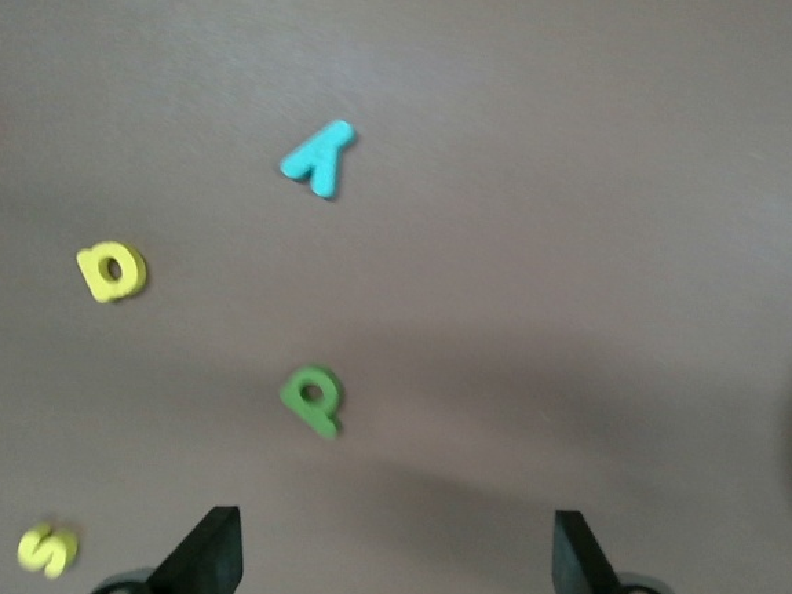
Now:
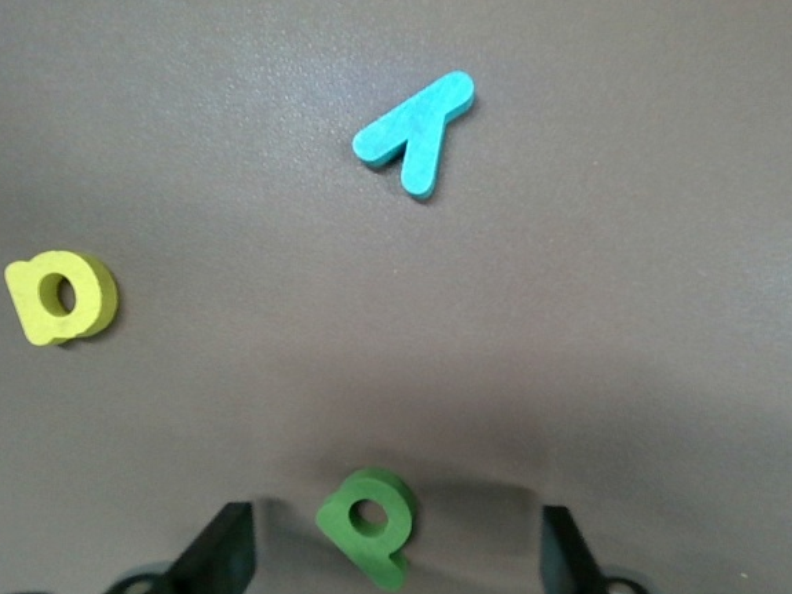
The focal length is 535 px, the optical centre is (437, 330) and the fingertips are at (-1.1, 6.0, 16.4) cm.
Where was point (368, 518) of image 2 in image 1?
[312, 394]
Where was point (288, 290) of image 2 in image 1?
[252, 259]
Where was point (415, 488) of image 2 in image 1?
[339, 375]
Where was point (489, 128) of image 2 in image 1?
[366, 153]
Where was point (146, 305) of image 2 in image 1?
[164, 273]
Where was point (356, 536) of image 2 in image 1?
[306, 407]
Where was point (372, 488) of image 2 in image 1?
[312, 376]
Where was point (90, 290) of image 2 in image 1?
[130, 266]
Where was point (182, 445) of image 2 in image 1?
[195, 359]
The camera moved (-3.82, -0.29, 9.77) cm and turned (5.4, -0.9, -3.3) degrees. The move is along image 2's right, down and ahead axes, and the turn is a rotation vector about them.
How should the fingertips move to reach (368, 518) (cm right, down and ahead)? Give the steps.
Match in image 1: (312, 394)
Lens distortion: small
Corrected for the turn = (312, 394) rotated by (-5.4, 0.9, 3.3) degrees = (314, 438)
Parallax in y = 438 - 518 = -80 px
Pixels from centre = 438 - 330 = 108 px
Depth = (focal length * move down - pixels from centre * move ahead) / parallax = (535 * (-0.29) - 108 * 9.77) / (-80) = (-155.15 - 1055.16) / (-80) = -1210.31 / (-80) = 15.1 cm
Right of the camera = (x - centre x) * depth / focal length = (368 - 437) * 15.1 / 535 = -1.9 cm
Down from the camera = (y - centre y) * depth / focal length = (518 - 330) * 15.1 / 535 = 5.3 cm
Offset = (right, down, depth) - fingertips = (-1.9, 5.3, 15.1) - (-1.1, 6.0, 16.4) = (-0.8, -0.7, -1.3) cm
Would closing now pinch that exact spot? yes
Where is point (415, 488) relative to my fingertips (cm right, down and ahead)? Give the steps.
Match in image 1: (339, 375)
Lens distortion: small
Corrected for the turn = (339, 375) rotated by (-5.4, 0.9, 3.3) degrees = (343, 421)
Parallax in x = 343 - 415 = -72 px
Pixels from centre = 343 - 437 = -94 px
Depth = (focal length * move right - pixels from centre * move ahead) / parallax = (535 * (-3.82) - (-94) * 9.77) / (-72) = (-2043.7 - (-918.38)) / (-72) = -1125.32 / (-72) = 15.6 cm
Right of the camera = (x - centre x) * depth / focal length = (415 - 437) * 15.6 / 535 = -0.6 cm
Down from the camera = (y - centre y) * depth / focal length = (488 - 330) * 15.6 / 535 = 4.6 cm
Offset = (right, down, depth) - fingertips = (-0.6, 4.6, 15.6) - (-1.1, 6.0, 16.4) = (0.5, -1.4, -0.8) cm
Would closing now pinch that exact spot? maybe
